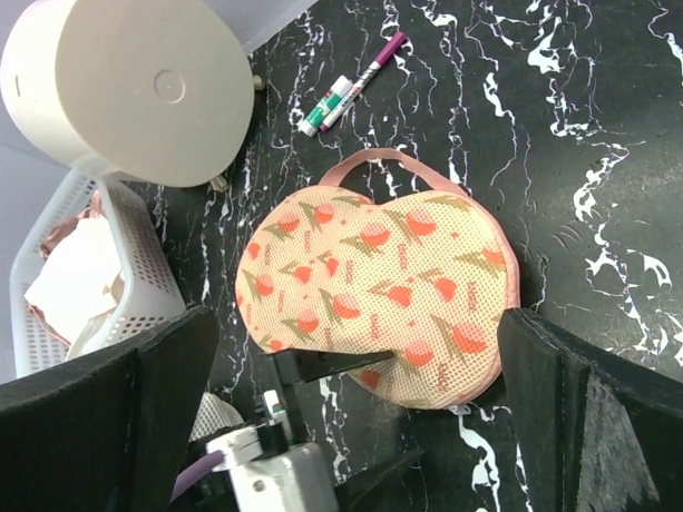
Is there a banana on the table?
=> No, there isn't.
How much distance separates the camera from the bag at [355, 324]?
=> 41.8 centimetres
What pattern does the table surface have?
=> Black with white marble-like veins
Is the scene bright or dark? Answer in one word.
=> Bright
